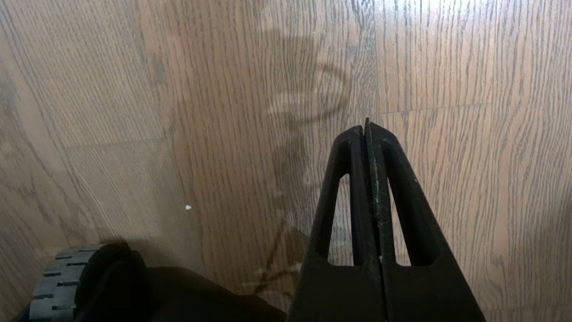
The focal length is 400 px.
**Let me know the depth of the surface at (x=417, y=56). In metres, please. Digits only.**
0.417

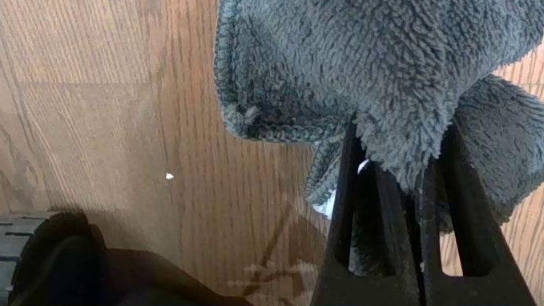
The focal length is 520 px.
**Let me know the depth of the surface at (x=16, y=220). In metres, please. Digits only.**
0.499

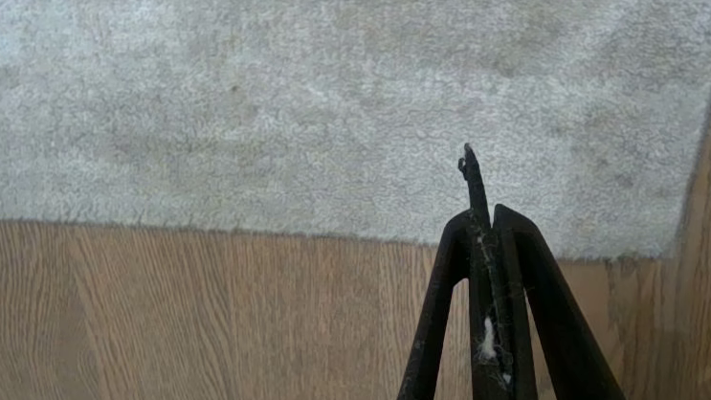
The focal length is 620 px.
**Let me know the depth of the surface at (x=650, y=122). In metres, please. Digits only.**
0.415

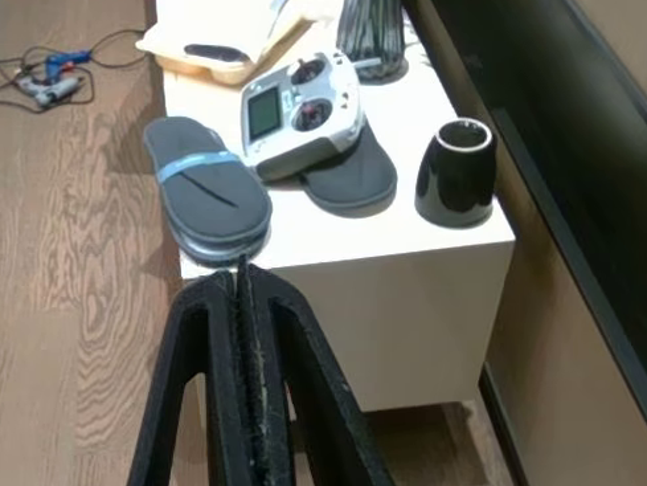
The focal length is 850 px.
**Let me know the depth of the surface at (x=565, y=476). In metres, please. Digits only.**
1.096

